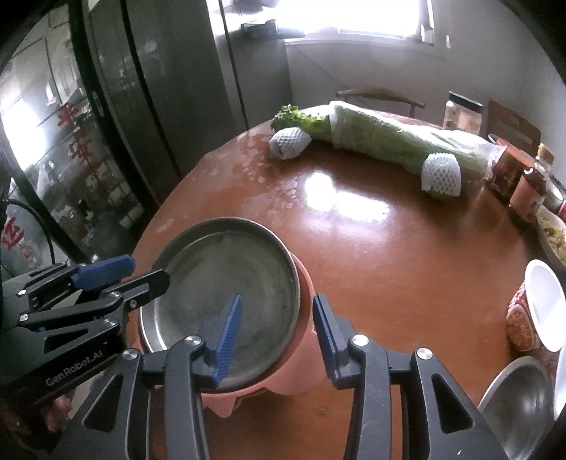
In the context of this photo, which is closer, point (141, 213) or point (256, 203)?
point (256, 203)

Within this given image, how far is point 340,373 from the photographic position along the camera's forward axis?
0.221ft

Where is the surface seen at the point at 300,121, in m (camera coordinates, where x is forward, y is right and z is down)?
(0.341, 0.036, -0.210)

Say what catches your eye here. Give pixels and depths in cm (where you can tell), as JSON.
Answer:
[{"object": "steel bowl", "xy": [519, 399]}, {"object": "pink bowl", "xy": [294, 375], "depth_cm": 11.4}, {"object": "white-lidded cup", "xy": [540, 305]}]

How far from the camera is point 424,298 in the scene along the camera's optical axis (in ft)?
0.56

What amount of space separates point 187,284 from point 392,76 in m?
1.33

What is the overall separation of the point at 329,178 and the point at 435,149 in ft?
0.56

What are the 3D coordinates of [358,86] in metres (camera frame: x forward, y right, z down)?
(0.947, 0.450, -0.876)

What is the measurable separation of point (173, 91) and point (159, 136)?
0.32 meters

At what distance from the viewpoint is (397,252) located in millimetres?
209

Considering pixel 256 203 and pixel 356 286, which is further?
pixel 256 203

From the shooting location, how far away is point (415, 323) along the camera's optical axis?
0.16 metres

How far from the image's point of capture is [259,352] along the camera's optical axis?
0.14m

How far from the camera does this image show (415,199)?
25.8 cm

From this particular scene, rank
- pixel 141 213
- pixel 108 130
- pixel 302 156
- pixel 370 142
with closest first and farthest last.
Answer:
pixel 370 142 → pixel 302 156 → pixel 108 130 → pixel 141 213

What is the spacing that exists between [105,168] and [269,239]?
5.442ft

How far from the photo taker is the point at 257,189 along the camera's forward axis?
30.7 centimetres

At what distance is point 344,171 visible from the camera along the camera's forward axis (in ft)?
1.02
